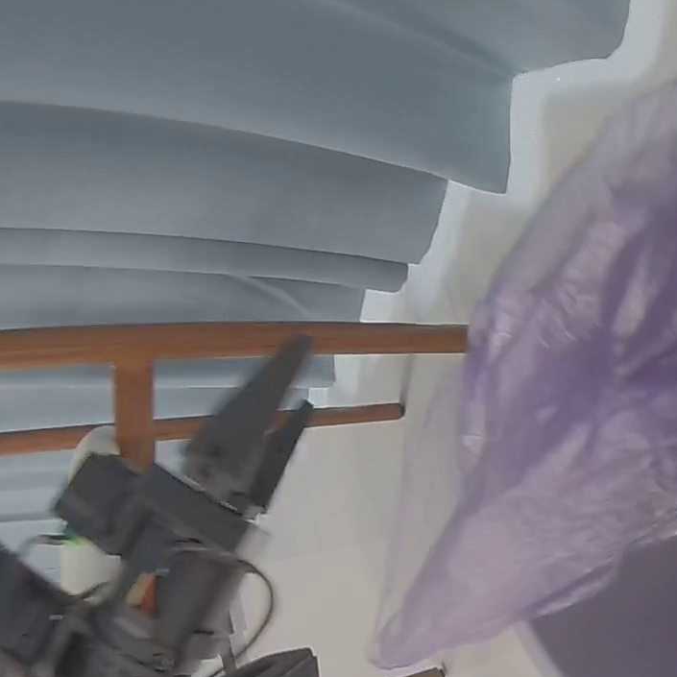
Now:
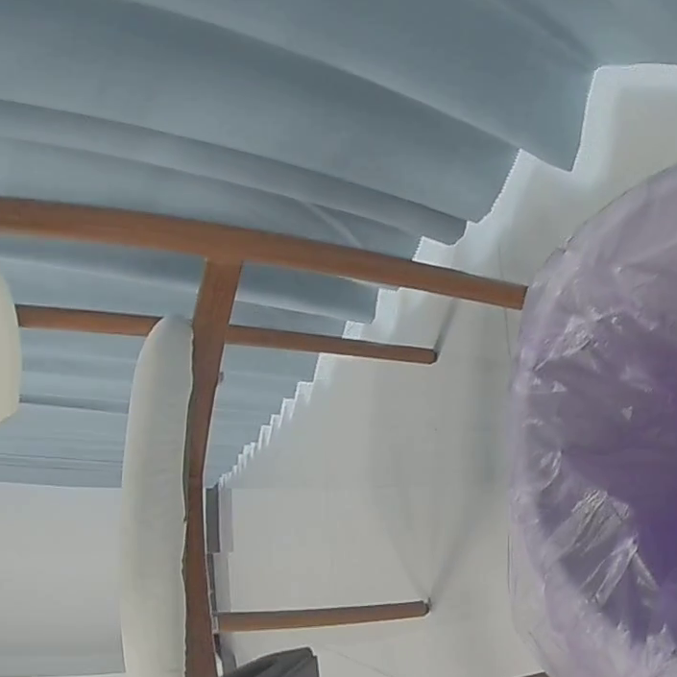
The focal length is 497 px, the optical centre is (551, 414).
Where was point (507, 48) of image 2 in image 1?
[413, 73]
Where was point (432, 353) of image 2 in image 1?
[399, 407]
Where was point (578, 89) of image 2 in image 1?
[499, 104]
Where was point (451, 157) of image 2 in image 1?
[378, 200]
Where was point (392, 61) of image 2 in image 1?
[288, 111]
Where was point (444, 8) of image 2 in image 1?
[336, 42]
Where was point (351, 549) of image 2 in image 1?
[358, 619]
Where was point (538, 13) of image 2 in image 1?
[440, 30]
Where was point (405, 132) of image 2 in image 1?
[324, 182]
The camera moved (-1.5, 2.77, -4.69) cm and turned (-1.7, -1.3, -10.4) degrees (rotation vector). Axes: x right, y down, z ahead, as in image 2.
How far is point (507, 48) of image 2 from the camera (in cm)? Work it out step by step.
In image 1: (413, 73)
Lens distortion: too large to triangulate
Depth by eye ≈ 45.6 cm
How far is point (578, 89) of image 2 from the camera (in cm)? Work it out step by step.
In image 1: (499, 104)
Lens distortion: too large to triangulate
Depth by eye ≈ 52.7 cm
